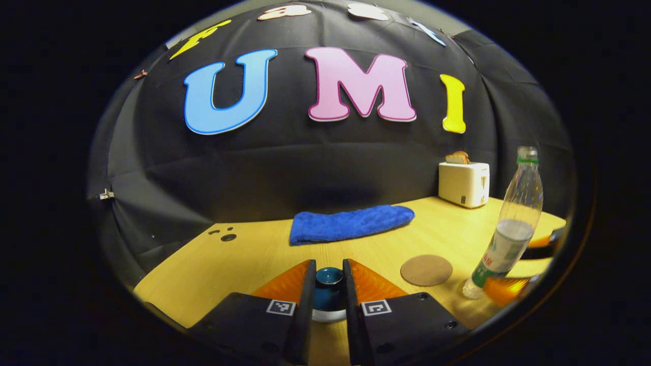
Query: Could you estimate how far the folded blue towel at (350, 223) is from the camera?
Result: 17.6 inches
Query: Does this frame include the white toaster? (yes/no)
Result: yes
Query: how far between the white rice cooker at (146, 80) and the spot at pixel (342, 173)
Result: no white rice cooker visible
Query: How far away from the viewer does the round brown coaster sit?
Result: 8.3 inches
